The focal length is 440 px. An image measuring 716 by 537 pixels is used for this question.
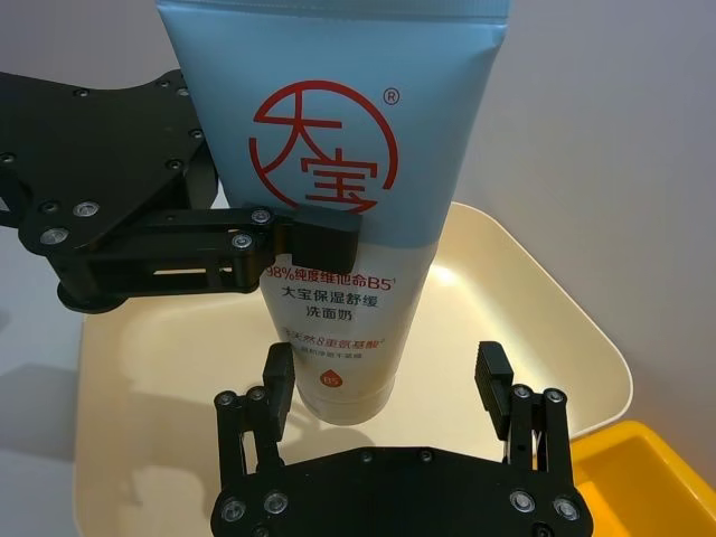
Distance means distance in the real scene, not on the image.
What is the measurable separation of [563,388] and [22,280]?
48.2 cm

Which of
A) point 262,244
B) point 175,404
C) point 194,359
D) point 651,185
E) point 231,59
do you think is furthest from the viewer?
point 194,359

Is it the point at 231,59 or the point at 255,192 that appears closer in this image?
the point at 231,59

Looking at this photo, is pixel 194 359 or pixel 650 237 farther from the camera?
pixel 194 359

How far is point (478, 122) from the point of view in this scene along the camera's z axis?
43.1 cm

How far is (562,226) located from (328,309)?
265 mm

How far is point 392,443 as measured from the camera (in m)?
0.328

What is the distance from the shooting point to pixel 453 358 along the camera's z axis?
1.289ft

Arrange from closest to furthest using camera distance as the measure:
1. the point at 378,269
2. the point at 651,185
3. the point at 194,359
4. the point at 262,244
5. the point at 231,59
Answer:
the point at 231,59 < the point at 262,244 < the point at 378,269 < the point at 651,185 < the point at 194,359

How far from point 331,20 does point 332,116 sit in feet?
0.073

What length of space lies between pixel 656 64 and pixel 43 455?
46.8cm

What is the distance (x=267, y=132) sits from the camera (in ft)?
0.376

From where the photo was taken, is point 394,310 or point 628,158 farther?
point 628,158

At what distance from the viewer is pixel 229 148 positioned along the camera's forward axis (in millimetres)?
121

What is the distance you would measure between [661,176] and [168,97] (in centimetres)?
28.3

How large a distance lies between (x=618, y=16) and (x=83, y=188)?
32.5cm

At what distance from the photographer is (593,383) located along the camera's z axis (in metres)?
0.329

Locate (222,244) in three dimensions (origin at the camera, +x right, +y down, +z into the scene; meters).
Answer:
(-0.037, -0.006, 0.118)

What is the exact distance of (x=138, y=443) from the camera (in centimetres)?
30.5

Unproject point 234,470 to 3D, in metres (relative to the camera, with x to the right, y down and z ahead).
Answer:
(-0.036, 0.059, 0.127)

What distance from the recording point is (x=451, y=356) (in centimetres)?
39.5

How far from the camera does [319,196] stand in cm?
12.7

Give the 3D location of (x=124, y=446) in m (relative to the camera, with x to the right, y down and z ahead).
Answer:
(-0.161, 0.122, 0.298)
